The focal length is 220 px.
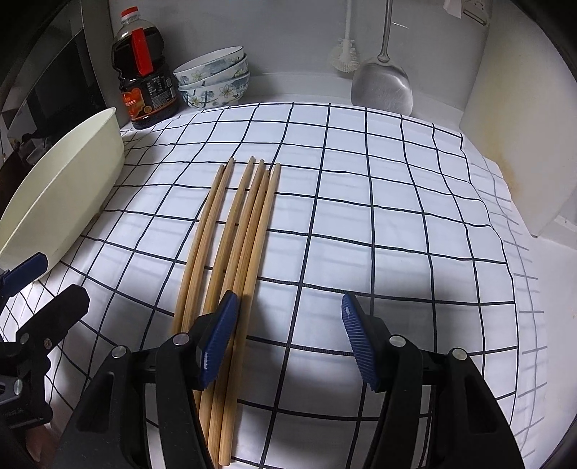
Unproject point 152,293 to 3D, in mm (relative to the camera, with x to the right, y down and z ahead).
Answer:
(-98, 33, 134)

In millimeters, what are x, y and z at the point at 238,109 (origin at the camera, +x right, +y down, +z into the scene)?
(-67, -181, 249)

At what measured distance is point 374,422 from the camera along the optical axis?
0.09 metres

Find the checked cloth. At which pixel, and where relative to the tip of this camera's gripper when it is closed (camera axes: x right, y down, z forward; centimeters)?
(360,216), offset (5.5, -6.0, 3.8)

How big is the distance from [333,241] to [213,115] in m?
0.24

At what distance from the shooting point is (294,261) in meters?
0.15

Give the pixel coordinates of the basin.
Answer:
(65,188)

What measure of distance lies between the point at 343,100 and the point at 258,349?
389 mm

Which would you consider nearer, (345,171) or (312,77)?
(345,171)

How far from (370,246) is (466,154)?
8.70 inches

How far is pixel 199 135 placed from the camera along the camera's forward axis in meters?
0.24

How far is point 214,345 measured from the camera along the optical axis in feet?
0.26

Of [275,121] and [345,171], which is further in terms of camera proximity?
[275,121]

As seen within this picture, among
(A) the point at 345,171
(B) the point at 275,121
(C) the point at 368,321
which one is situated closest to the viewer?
(C) the point at 368,321

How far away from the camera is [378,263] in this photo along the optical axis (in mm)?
144

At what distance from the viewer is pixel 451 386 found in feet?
0.15

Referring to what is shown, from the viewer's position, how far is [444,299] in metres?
0.12

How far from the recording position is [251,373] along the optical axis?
0.354 feet

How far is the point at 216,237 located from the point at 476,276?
20.7 centimetres
